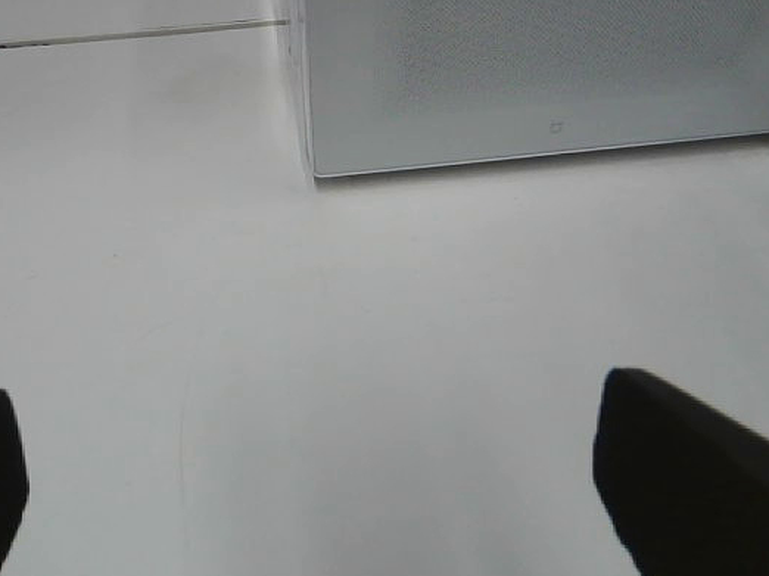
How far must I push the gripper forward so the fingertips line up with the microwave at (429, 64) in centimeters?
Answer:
38.2 cm
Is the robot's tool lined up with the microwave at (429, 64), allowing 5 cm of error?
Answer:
no
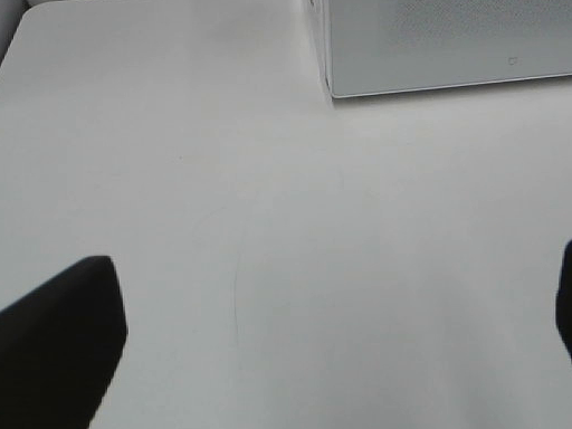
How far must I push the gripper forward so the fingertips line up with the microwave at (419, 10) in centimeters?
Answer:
38.5 cm
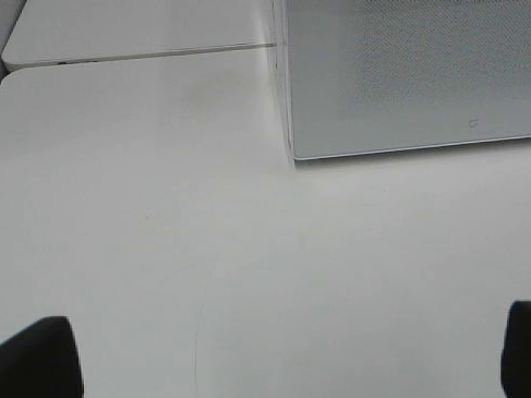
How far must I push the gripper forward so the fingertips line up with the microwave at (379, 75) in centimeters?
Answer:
38.1 cm
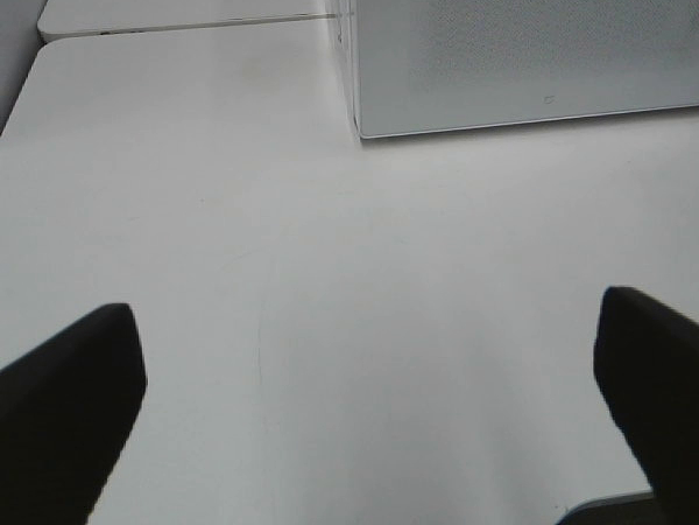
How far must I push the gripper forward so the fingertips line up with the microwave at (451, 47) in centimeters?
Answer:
38.5 cm
